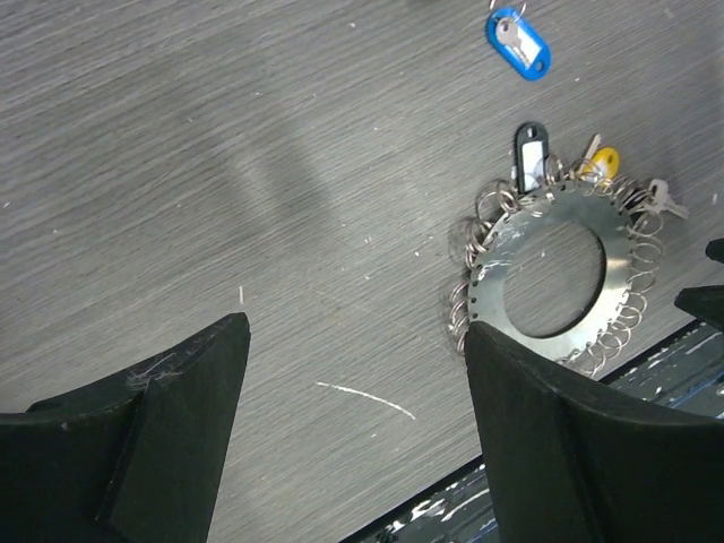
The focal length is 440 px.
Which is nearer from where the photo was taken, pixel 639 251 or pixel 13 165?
pixel 13 165

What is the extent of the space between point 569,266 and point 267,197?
0.21 metres

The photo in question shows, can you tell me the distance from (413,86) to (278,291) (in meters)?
0.14

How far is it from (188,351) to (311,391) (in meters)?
0.18

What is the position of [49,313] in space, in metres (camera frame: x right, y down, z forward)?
(-0.158, 0.020, 0.221)

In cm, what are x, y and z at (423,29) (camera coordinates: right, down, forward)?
(3.3, -13.2, 23.8)

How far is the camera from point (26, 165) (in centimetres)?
20.1

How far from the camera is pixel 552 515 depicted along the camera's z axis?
0.268 ft

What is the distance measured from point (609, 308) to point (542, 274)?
70 millimetres

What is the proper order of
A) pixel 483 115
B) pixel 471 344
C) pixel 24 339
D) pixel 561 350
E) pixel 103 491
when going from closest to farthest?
pixel 103 491
pixel 471 344
pixel 24 339
pixel 483 115
pixel 561 350

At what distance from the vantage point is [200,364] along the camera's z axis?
10.6 centimetres

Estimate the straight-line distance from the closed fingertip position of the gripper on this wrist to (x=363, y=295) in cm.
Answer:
12.1

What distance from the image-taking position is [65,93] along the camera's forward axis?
0.20 metres

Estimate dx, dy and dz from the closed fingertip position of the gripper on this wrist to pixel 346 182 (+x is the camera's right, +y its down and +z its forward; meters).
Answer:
(-0.006, -0.068, 0.098)

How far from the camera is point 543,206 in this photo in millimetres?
288

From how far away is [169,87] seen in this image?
0.688 ft

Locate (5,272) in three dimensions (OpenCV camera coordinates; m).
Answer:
(-0.171, -0.001, 0.210)

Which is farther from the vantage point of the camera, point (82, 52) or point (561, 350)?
point (561, 350)

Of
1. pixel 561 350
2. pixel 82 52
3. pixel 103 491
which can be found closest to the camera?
pixel 103 491

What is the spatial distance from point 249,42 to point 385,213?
4.45 inches

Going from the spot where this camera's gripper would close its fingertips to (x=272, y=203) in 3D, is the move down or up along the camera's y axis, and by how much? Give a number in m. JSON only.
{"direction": "up", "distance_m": 0.055}

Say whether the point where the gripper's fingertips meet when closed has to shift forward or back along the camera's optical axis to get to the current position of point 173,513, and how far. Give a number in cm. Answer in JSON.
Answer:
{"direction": "back", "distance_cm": 5.7}

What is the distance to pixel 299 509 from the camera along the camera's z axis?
0.980 ft

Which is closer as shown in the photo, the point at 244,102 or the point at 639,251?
the point at 244,102

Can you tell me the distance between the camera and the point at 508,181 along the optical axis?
0.28 m

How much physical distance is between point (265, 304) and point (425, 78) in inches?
6.12

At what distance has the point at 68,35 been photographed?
7.59 inches
